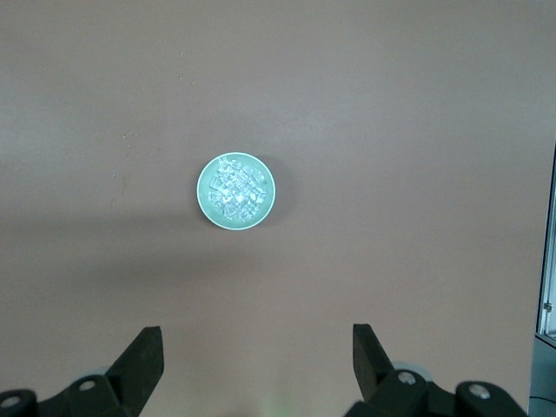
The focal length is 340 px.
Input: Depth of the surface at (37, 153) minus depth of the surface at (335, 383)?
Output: -0.120 meters.
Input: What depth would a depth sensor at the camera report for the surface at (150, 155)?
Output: 0.611 meters.
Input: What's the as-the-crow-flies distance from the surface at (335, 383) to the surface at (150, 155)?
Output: 0.598 meters.
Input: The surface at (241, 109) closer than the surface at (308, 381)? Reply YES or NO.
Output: YES.
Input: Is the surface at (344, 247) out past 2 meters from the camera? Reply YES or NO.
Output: NO.
